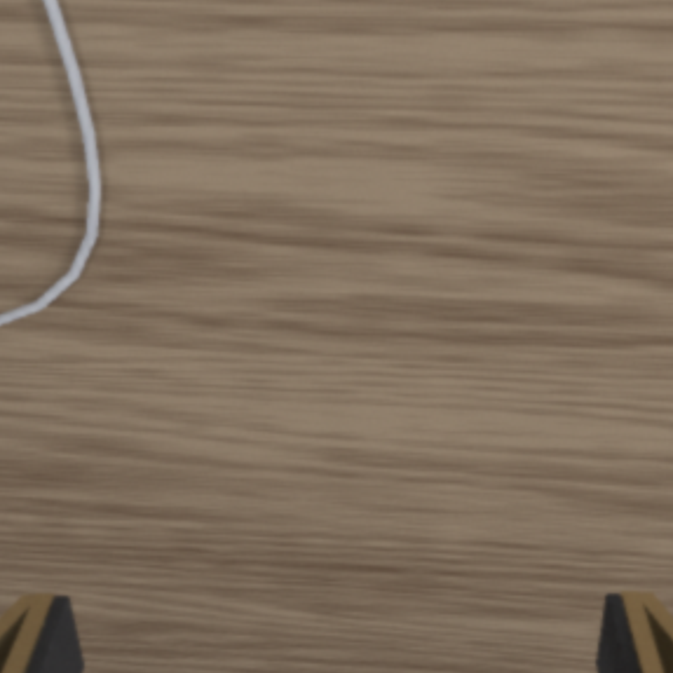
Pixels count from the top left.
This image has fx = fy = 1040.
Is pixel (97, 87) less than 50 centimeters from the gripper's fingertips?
yes
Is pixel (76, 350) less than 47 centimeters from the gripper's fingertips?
yes
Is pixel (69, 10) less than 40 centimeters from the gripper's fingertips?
yes
